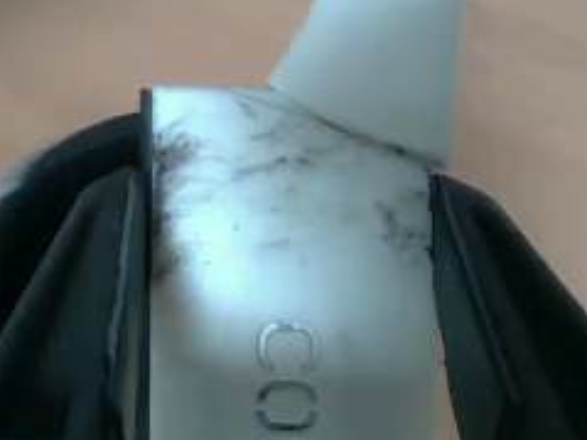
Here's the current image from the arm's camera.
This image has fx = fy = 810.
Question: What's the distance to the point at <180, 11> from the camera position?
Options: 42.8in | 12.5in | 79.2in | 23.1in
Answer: 23.1in

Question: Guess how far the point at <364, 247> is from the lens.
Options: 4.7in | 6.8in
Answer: 4.7in

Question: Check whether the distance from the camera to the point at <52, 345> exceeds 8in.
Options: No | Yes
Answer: No

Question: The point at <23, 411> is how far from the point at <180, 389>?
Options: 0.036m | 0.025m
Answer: 0.036m

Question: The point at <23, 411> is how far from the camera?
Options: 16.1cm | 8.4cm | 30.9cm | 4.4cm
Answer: 8.4cm

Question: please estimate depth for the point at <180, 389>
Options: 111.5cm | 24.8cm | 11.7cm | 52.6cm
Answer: 11.7cm

